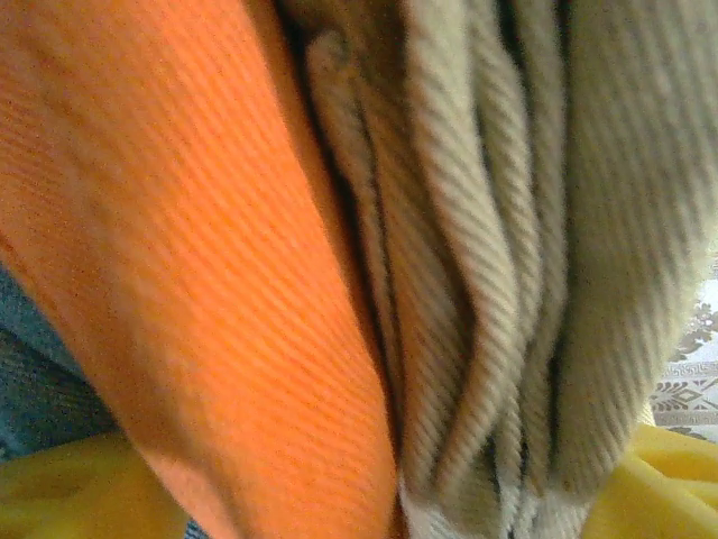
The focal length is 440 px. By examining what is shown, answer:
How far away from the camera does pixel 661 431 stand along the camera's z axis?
7.6 centimetres

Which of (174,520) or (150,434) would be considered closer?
(150,434)

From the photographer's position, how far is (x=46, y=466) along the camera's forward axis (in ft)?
0.232

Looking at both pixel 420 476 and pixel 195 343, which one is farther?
pixel 420 476

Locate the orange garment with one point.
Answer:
[168,246]

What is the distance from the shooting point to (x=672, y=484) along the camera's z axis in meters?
0.060

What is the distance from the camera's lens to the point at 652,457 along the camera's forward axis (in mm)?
70

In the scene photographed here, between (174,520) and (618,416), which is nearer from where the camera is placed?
(618,416)

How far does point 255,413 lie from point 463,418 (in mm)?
29

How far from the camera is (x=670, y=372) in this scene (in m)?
0.341

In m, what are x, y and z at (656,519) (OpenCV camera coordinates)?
(0.042, 0.035, 0.061)

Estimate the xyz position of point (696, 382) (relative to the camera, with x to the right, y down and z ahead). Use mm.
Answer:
(261, 88, 339)

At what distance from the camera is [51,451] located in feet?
0.242

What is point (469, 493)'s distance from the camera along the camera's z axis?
0.226ft

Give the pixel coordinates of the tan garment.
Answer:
[527,224]

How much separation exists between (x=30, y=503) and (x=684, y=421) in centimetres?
44.2

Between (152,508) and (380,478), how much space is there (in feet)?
0.142

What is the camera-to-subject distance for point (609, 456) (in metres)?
0.062

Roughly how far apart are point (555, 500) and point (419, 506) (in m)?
0.022
